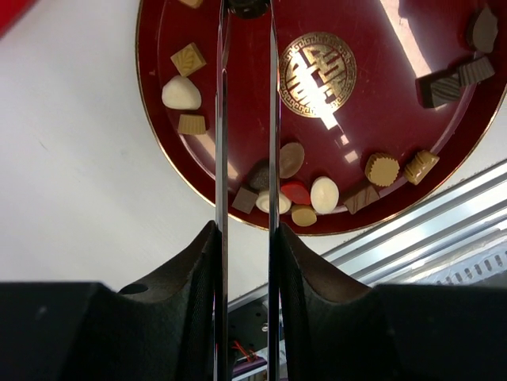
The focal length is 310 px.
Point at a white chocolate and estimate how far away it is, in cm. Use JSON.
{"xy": [325, 194], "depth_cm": 30.0}
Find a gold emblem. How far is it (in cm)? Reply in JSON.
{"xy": [318, 63], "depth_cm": 26.7}
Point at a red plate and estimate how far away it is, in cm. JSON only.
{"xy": [400, 41], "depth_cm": 25.6}
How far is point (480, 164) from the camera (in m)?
0.302
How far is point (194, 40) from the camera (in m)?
0.265
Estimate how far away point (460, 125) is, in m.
0.280
